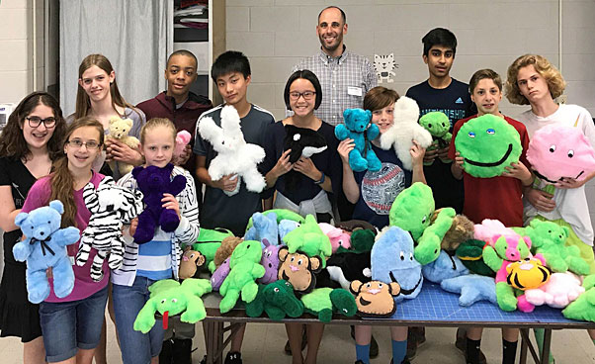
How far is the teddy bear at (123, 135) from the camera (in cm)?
282.8
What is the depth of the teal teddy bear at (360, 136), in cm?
279.7
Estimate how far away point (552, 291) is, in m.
2.31
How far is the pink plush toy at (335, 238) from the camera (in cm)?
265.1
